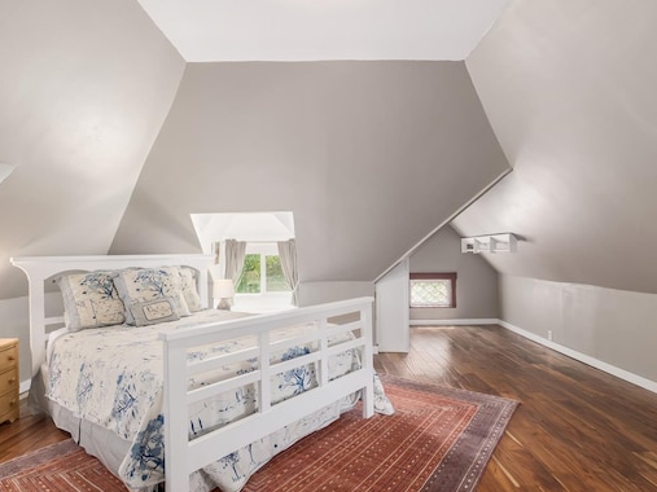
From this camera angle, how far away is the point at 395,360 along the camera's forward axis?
4415 mm

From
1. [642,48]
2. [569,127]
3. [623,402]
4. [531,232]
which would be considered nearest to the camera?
[642,48]

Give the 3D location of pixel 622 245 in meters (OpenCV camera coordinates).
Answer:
(2.27, 0.00, 3.06)

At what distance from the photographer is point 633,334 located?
140 inches

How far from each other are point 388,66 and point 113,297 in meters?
2.74

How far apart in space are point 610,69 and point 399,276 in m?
3.08

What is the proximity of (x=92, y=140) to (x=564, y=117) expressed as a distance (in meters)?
3.12

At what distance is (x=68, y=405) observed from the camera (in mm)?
2383

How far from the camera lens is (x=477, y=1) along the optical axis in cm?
219

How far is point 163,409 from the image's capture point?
164 cm

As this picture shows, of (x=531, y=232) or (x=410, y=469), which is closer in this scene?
(x=410, y=469)

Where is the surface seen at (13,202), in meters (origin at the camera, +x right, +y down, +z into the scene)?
(-2.05, -0.28, 2.55)

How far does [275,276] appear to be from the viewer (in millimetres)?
5624

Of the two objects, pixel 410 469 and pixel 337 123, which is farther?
pixel 337 123

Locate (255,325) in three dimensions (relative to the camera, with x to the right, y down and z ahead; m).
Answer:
(-0.38, 0.42, 2.05)

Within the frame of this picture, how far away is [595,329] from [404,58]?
333cm

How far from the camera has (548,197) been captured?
3324 millimetres

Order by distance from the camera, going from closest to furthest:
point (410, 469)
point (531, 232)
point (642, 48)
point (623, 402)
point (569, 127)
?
point (642, 48), point (410, 469), point (569, 127), point (623, 402), point (531, 232)

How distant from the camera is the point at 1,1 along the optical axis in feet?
5.36

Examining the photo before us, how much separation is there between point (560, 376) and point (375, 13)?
3.56 metres

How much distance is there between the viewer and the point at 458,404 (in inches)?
121

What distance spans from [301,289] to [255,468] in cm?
271

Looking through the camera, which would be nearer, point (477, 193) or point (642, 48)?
point (642, 48)
